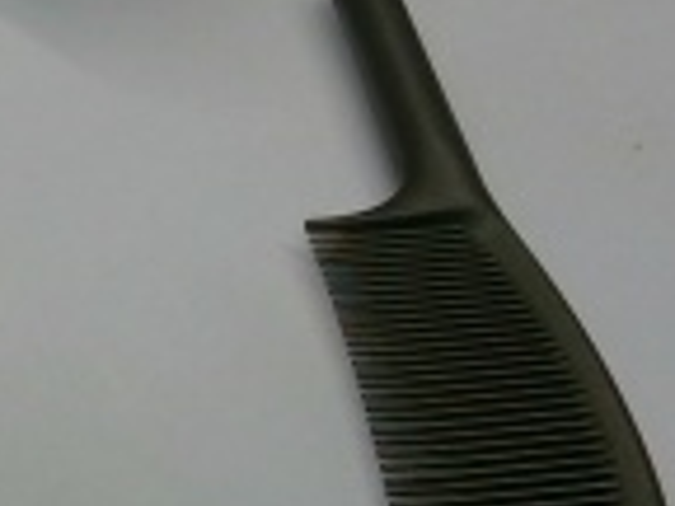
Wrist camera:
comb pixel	(x=480, y=367)
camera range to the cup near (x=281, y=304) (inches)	can't see any cup
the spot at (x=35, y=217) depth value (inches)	9.1
